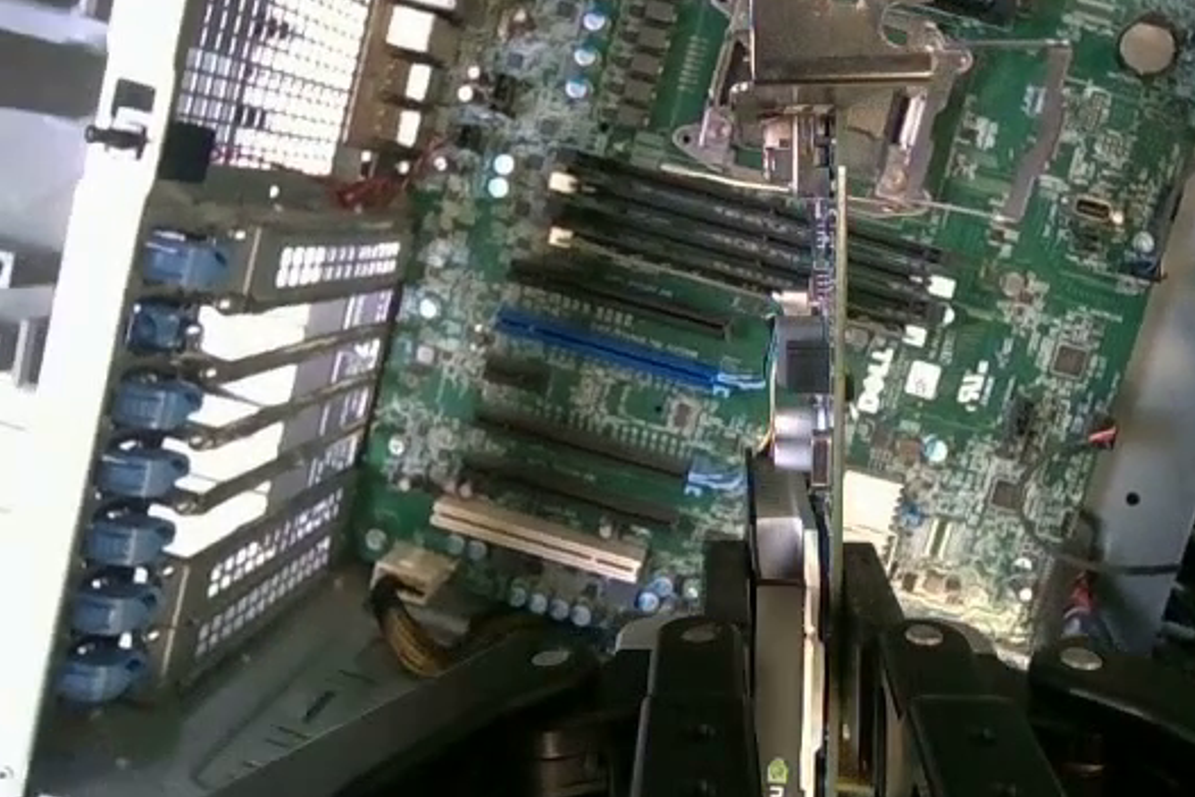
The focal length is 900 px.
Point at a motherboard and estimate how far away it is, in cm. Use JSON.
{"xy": [571, 418], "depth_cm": 36.0}
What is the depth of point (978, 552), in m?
0.35
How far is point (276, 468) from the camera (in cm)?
29.9
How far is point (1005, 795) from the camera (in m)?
0.07
